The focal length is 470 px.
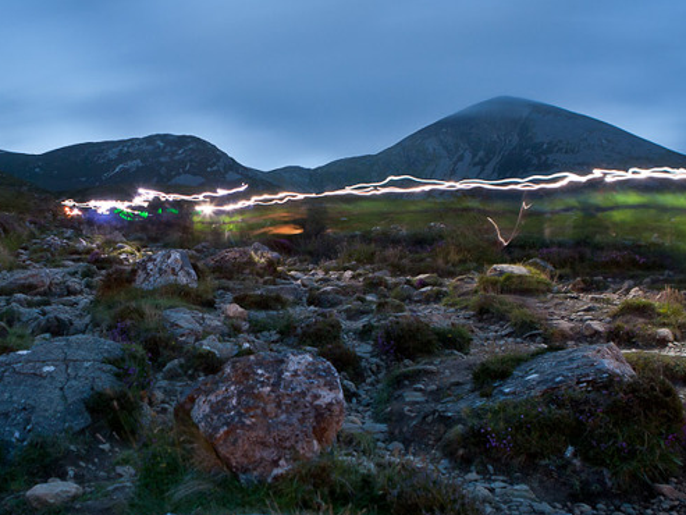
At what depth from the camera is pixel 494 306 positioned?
12.0m

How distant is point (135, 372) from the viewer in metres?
6.27

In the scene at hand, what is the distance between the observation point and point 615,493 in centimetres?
474

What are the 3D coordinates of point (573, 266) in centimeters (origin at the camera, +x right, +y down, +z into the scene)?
(929, 44, 2017)

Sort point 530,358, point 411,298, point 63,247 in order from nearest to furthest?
1. point 530,358
2. point 411,298
3. point 63,247

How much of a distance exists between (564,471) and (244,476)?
130 inches

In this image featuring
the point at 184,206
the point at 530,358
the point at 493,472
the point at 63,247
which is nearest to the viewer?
the point at 493,472

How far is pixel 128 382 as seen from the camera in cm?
619

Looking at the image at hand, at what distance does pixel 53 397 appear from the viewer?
5.46 metres

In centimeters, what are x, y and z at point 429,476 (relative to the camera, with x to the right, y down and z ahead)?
(75, 195, 414)

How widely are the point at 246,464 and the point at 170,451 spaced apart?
986 millimetres

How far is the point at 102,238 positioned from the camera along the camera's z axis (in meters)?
28.3

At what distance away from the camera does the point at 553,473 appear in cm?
499

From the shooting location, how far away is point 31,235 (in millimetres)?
26110

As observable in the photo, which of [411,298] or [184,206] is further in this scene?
[184,206]

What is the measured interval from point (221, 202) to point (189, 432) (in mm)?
51915

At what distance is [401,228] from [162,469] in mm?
27826

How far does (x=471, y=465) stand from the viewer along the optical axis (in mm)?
5258

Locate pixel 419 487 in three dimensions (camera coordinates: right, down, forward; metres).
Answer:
(0.64, 1.97, 3.97)

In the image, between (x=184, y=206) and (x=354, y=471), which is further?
(x=184, y=206)

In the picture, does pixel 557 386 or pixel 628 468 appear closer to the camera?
pixel 628 468

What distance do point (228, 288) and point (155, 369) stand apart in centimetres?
773

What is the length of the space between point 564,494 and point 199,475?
11.7ft
